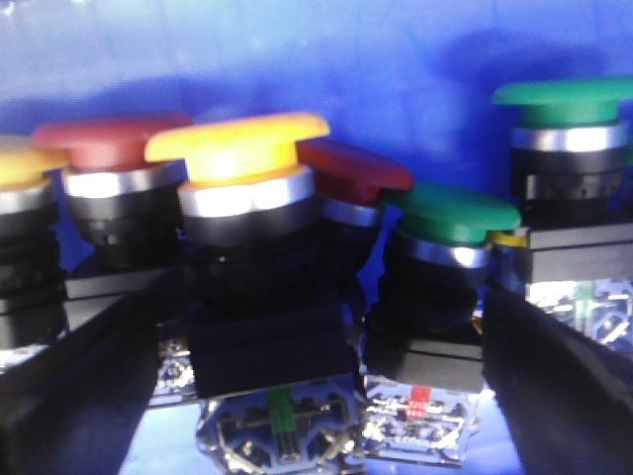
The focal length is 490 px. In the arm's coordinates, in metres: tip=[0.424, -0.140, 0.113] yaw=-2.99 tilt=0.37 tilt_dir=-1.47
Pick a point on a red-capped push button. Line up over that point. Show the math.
Red-capped push button: pixel (109, 143)
Spot straight below the gripper: (315, 356)
Gap right in the image ~ -0.049 m
Gap up in the image ~ 0.048 m
Image right, in the arm's axes = (cos(yaw), sin(yaw)) = (cos(-2.99), sin(-2.99)) = (-0.989, -0.151)
Image up, in the arm's axes = (-sin(yaw), cos(yaw)) = (0.151, -0.989)
Move = gap right * image right + gap up * image up = -0.049 * (-0.989, -0.151) + 0.048 * (0.151, -0.989) = (0.056, -0.040) m
Target = tip + move = (0.424, -0.140) + (0.056, -0.040) = (0.480, -0.180) m
Length of the move = sqrt(0.056**2 + (-0.040)**2) = 0.069 m
Lined up before the move (within 0.02 m)? 0.069 >= 0.02, so no
